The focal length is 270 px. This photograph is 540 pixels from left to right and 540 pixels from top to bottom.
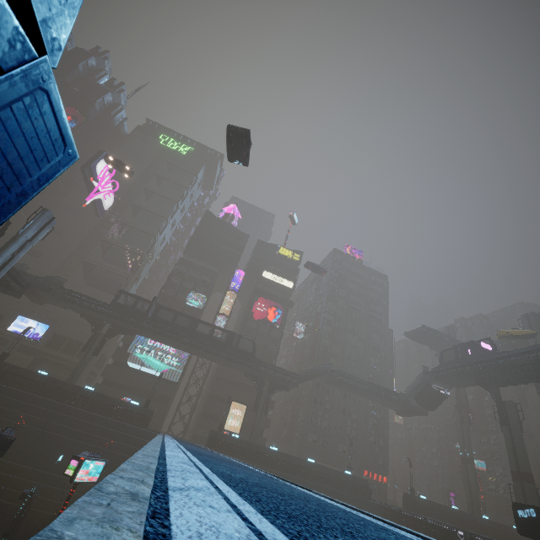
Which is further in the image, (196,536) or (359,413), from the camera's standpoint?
(359,413)

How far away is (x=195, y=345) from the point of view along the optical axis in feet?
131

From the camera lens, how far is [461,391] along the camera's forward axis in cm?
5406

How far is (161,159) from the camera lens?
74688 millimetres

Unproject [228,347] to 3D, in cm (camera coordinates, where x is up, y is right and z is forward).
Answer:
(-1174, -635, 4106)

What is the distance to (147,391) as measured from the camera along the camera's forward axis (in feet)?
147

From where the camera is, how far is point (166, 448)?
271 inches

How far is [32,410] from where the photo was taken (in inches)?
1186

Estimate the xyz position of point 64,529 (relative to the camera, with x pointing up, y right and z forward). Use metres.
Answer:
(-0.75, -0.60, 0.78)

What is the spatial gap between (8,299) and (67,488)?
118ft

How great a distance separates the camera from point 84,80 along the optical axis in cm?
7925

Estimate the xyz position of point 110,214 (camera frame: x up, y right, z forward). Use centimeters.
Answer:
(1262, -3632, 6166)

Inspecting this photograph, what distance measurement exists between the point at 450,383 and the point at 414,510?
18355 millimetres

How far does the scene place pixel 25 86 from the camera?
33.2 inches

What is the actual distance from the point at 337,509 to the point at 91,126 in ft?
309

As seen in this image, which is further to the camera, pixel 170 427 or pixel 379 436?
pixel 379 436

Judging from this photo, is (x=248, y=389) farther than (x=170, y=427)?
Yes

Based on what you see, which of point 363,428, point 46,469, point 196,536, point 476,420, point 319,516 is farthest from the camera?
point 476,420

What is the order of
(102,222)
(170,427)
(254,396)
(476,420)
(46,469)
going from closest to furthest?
(46,469), (170,427), (254,396), (102,222), (476,420)

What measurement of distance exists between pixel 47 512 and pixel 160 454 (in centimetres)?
3667

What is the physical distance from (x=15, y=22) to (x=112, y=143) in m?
98.2

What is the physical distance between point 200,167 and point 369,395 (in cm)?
7084

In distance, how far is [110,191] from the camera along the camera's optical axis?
196ft
